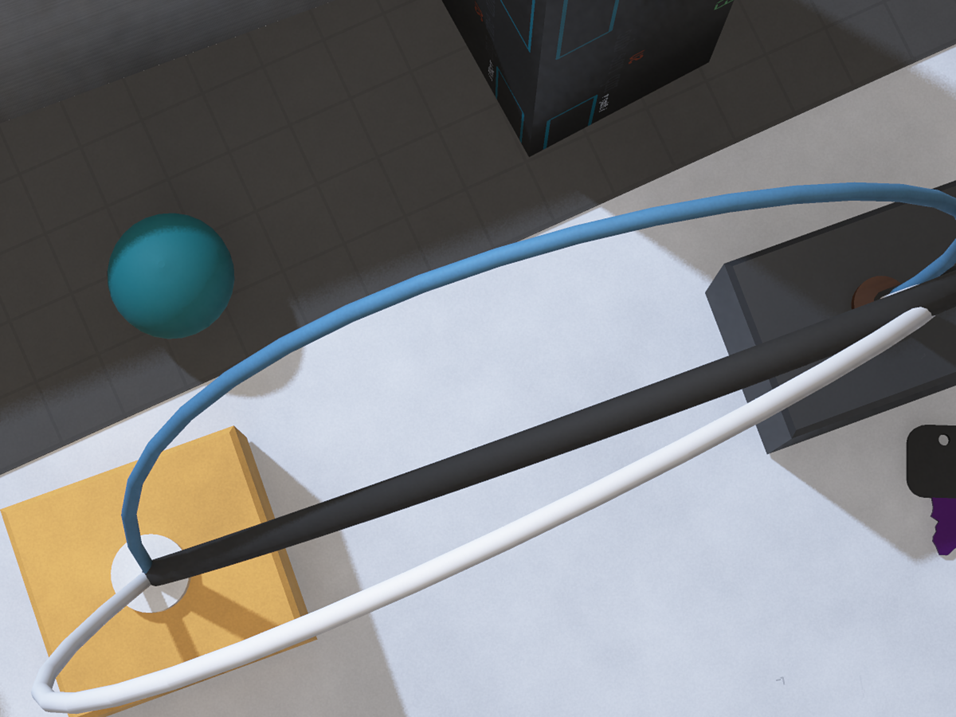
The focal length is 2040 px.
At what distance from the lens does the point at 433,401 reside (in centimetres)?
71.0

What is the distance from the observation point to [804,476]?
0.707 meters

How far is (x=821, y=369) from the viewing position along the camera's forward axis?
46.1 centimetres

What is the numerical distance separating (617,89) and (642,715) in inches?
8.39

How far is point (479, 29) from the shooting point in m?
0.678

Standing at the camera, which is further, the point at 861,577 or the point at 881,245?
the point at 861,577

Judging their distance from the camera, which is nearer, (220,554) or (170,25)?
(220,554)

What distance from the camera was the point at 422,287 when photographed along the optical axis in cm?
47.3

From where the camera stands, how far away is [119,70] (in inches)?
28.18

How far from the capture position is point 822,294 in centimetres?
65.5

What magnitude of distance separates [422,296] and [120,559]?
14.2 centimetres

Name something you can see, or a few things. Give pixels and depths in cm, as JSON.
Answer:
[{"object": "ball", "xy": [170, 276], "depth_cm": 67.2}]

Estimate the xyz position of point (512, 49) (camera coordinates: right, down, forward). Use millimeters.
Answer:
(11, -97, 637)

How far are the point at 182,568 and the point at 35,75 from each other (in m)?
0.185

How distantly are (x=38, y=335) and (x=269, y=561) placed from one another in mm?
125

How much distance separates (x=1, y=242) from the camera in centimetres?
71.6

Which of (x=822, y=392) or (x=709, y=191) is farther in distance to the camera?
(x=709, y=191)

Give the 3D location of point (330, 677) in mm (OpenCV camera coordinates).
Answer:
(-51, 109, 697)
